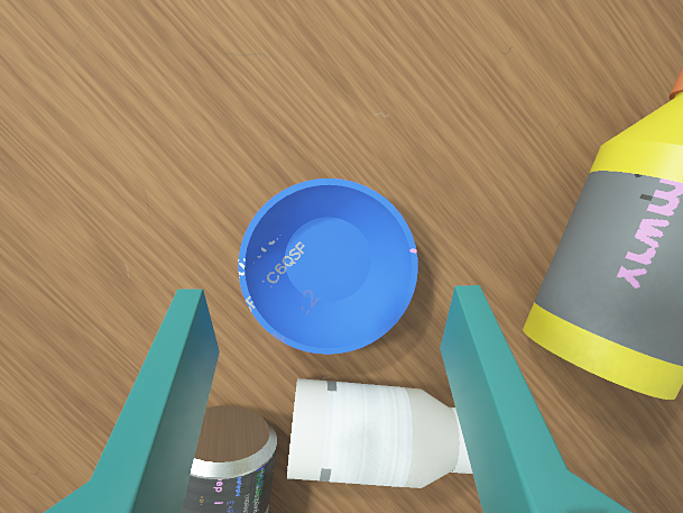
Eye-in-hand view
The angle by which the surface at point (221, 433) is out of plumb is 0°.
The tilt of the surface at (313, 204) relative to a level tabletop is 48°.
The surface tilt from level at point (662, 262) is 25°.
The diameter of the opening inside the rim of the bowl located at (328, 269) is 7.7 centimetres.
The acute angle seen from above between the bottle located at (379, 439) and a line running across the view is 6°.
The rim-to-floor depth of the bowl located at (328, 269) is 2.0 centimetres.
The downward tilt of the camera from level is 79°.
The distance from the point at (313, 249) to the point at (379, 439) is 9.4 centimetres.
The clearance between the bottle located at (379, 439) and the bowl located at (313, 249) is 1.7 centimetres.
